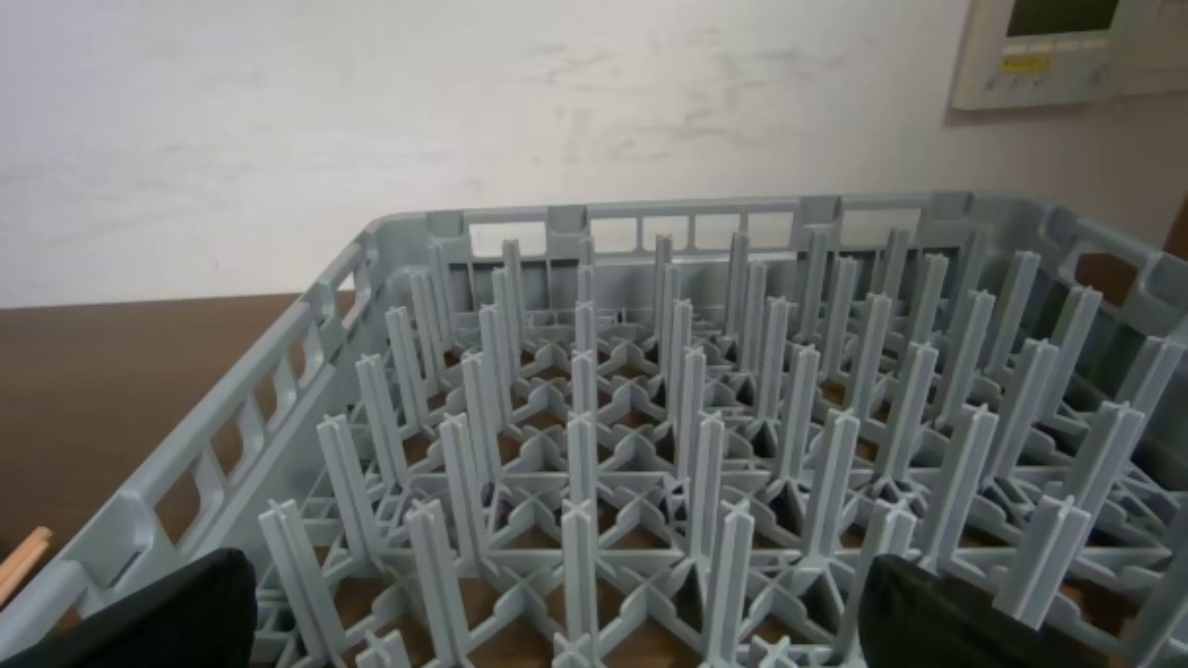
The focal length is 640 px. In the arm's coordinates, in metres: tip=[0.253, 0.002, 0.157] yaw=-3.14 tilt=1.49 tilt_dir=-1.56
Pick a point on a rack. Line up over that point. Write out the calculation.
Rack: at (580, 452)
Spot straight below the gripper: below the image
Error right in the image ≈ 0.004 m
Error up in the image ≈ 0.148 m
Image right, in the arm's axes = (cos(yaw), sin(yaw)) = (cos(-3.14), sin(-3.14)) = (-1.000, -0.002)
Image up, in the arm's axes = (-sin(yaw), cos(yaw)) = (0.002, -1.000)
Move = error right · image right + error up · image up = 0.004 · (-1.000, -0.002) + 0.148 · (0.002, -1.000) = (-0.004, -0.148) m
New position = tip + move = (0.253, 0.002) + (-0.004, -0.148) = (0.249, -0.146) m
Length of the move = √((-0.004)² + (-0.148)²) = 0.148 m
Lined up to begin with (within 0.02 m)? 0.148 ≥ 0.02, so no
